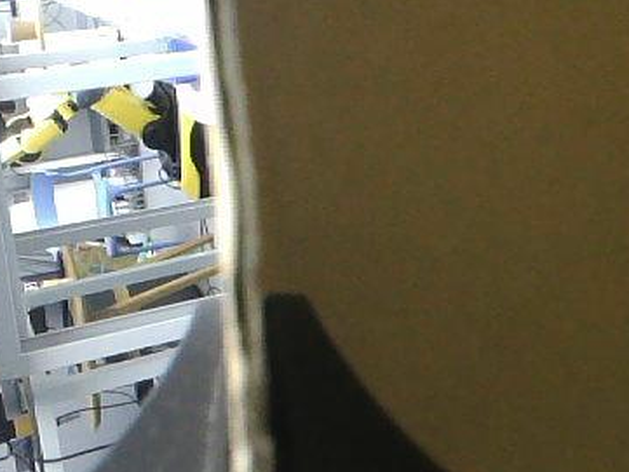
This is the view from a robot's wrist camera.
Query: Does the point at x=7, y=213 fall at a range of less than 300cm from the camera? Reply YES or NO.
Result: YES
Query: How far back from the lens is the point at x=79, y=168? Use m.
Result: Its depth is about 4.633m.
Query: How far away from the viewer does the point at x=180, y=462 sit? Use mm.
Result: 80mm from the camera.
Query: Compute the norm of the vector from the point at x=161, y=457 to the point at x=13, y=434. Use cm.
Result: Looks like 194.1cm.
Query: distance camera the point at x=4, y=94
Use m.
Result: 1.685m or so.
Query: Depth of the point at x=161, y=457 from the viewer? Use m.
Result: It's about 0.081m away.
